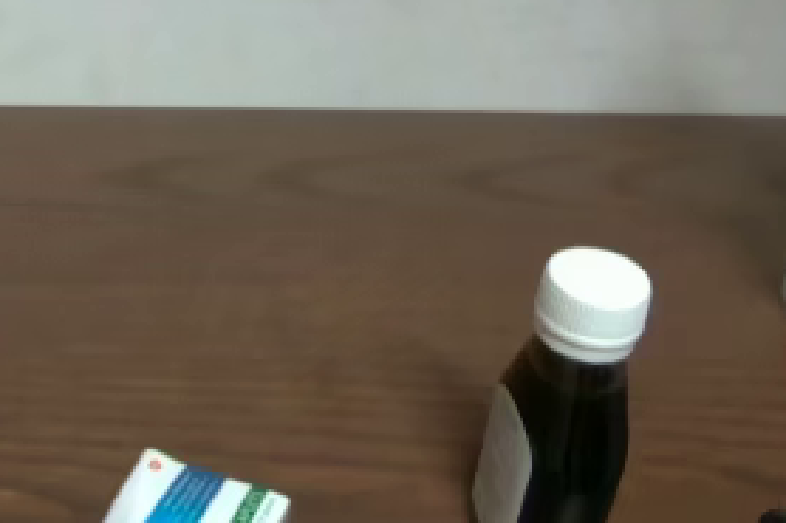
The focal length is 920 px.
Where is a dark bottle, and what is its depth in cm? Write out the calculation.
Position in the image: (552, 450)
Opposite edges: (490, 407), (625, 436)
Apparent size = √((625 - 490)² + (436 - 407)²) = 138 px
Actual size ≈ 4.1 cm
Depth = focal length · actual size / apparent size = 920 · 4.1 / 138 = 27.3 cm
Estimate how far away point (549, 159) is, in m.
0.578
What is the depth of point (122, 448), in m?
0.347
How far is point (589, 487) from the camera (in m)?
0.269
